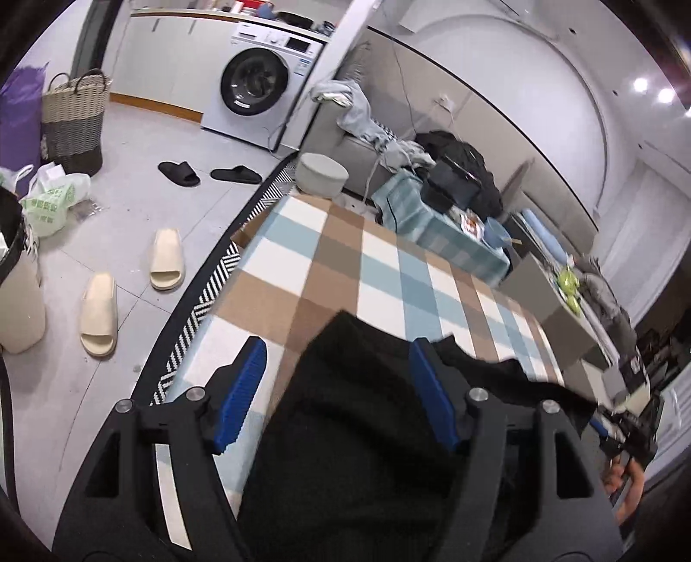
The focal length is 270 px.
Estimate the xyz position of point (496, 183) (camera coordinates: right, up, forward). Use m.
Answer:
(1.708, 0.963, 2.371)

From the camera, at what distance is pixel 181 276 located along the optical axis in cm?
78.8

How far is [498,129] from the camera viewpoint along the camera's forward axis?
6.713ft

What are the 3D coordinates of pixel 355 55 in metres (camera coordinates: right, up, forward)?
(0.136, 1.624, 1.497)

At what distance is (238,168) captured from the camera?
1442mm

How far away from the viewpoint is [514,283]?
1088mm

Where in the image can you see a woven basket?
[74, 117]

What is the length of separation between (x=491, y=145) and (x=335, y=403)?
2867 mm

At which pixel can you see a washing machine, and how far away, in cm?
(255,82), 154.8 cm

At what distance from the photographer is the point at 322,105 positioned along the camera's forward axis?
58.20 inches

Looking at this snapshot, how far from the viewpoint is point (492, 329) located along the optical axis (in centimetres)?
45.0

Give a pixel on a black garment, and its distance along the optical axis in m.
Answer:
[346, 432], 0.197 m

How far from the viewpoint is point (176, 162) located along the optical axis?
50.44 inches

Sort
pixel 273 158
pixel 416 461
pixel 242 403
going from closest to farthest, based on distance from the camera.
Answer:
pixel 242 403 → pixel 416 461 → pixel 273 158

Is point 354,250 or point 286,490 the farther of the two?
point 354,250

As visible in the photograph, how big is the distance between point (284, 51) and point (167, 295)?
177.3 centimetres

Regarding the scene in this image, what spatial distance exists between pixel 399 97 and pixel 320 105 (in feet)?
2.87

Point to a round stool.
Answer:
[322, 173]

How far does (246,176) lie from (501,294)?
142.9 centimetres

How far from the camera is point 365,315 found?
1.053 feet

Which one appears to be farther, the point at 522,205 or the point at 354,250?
the point at 522,205
